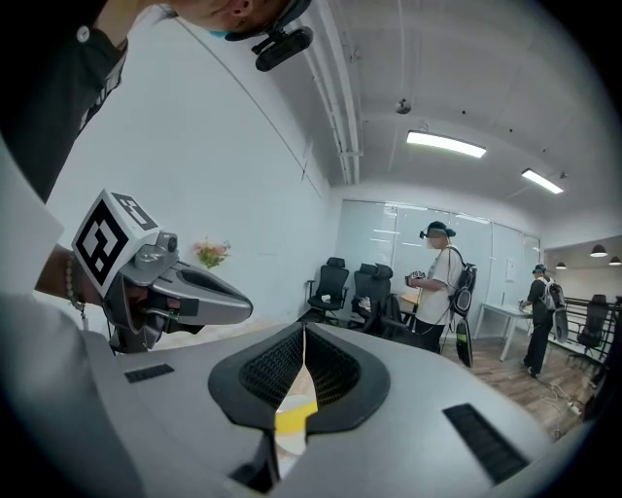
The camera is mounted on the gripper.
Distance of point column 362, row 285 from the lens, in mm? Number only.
2362
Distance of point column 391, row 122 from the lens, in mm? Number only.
1765
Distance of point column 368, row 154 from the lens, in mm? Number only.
2621
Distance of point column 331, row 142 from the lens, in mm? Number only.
2289
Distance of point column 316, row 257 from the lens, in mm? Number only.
2506
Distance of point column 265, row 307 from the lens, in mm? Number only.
1334
